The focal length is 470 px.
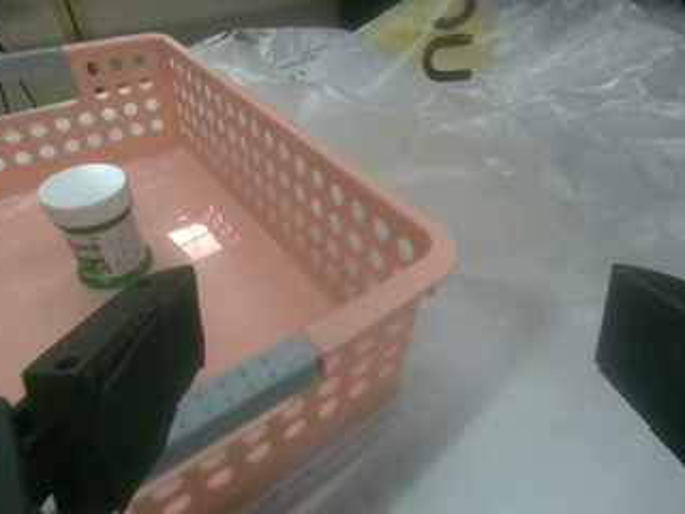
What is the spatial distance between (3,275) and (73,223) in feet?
0.254

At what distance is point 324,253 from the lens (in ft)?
0.774

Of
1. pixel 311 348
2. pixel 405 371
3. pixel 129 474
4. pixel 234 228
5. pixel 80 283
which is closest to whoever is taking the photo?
pixel 129 474

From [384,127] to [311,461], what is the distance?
25.7 centimetres

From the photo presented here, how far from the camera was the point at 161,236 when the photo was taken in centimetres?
28.9

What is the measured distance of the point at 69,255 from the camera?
27.5cm

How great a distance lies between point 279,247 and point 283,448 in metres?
0.130

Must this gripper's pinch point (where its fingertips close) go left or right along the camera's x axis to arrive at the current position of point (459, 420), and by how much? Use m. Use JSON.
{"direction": "right", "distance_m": 0.039}

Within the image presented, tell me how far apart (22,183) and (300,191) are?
0.215 metres

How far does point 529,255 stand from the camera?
28.3cm

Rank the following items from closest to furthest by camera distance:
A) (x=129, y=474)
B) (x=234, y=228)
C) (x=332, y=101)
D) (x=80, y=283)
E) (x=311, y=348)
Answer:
(x=129, y=474), (x=311, y=348), (x=80, y=283), (x=234, y=228), (x=332, y=101)

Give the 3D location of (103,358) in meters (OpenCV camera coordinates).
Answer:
(-0.031, 0.013, 0.062)

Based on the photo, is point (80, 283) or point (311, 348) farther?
point (80, 283)

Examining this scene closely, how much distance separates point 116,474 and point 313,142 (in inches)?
6.75

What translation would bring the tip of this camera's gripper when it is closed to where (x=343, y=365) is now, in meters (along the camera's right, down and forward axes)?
(-0.012, 0.031, 0.051)

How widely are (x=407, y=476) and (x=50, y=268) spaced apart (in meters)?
0.225

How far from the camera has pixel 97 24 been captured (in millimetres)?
1329

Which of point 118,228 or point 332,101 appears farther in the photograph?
point 332,101

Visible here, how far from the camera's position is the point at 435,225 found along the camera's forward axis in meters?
0.169

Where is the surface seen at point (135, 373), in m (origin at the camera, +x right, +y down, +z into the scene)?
(-0.030, 0.017, 0.068)

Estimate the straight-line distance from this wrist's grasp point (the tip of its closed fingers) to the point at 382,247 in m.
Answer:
0.080

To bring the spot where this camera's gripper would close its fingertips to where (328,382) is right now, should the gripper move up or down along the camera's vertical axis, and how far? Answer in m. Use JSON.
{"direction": "down", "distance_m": 0.037}

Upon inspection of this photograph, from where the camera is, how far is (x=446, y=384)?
0.217 meters

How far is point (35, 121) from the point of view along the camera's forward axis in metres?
0.308

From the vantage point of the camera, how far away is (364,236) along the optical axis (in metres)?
0.200

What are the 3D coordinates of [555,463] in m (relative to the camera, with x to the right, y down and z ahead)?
(0.089, 0.086, 0.190)

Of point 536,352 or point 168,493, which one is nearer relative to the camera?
point 168,493
